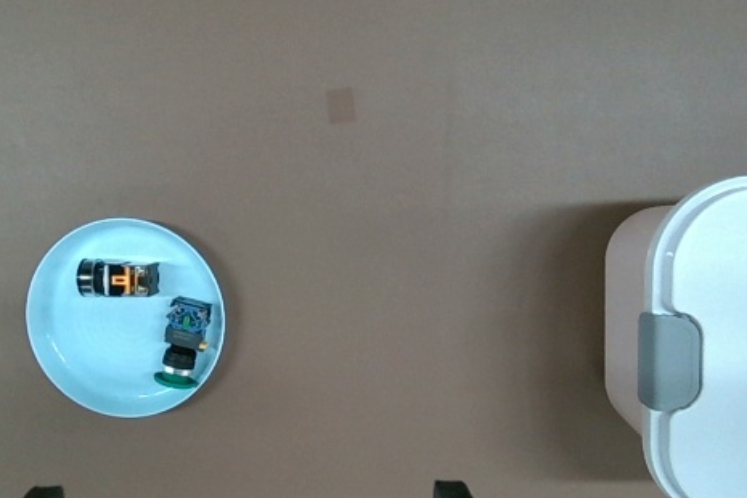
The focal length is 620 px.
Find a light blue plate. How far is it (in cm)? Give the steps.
Position in the image: (100, 346)
Opposite edges: (26, 318), (224, 318)
Size in pixels = 224 - 26 = 198 px
Physical size ≈ 18.6 cm
Depth = focal length · physical size / size in pixels = 620 · 18.6 / 198 = 58.2 cm
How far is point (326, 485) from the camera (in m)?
0.592
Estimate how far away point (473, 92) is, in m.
0.546
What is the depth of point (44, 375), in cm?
60.1
